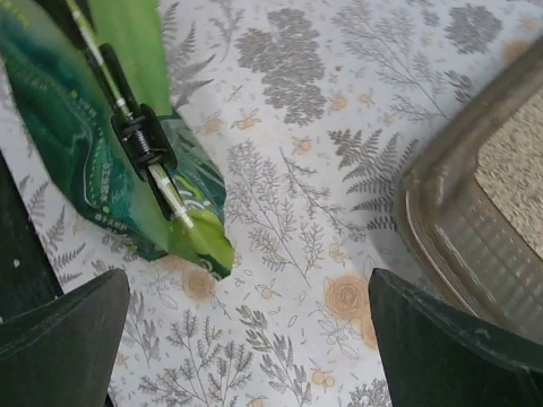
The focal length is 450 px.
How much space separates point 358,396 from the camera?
1.310 ft

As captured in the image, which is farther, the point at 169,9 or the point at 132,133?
the point at 169,9

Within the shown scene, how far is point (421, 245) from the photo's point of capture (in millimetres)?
357

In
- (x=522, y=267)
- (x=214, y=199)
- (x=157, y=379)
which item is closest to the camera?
(x=214, y=199)

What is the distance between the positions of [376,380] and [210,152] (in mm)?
266

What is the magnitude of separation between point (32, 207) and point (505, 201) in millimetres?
455

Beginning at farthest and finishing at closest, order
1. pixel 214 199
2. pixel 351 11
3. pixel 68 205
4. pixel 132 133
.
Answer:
pixel 351 11, pixel 68 205, pixel 214 199, pixel 132 133

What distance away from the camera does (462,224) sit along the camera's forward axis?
1.160ft

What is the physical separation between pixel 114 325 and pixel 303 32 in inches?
16.21

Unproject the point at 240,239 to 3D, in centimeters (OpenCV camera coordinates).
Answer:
(-3.0, 3.4, 42.3)

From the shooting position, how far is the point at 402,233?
375 mm

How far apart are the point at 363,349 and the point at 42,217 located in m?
0.328

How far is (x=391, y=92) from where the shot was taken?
46.5cm

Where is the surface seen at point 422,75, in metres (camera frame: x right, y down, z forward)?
(0.156, -0.133, 0.472)

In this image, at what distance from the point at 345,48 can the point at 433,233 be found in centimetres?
22.7

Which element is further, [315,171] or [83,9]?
[315,171]

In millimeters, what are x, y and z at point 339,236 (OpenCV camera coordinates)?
(65, 32, 429)

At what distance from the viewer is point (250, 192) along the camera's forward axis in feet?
1.421

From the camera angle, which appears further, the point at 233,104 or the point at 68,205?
the point at 233,104

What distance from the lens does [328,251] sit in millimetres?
426

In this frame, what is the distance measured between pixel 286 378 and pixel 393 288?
1.001 feet

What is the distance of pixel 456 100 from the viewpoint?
1.537 ft

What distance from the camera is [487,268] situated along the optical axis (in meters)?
0.350
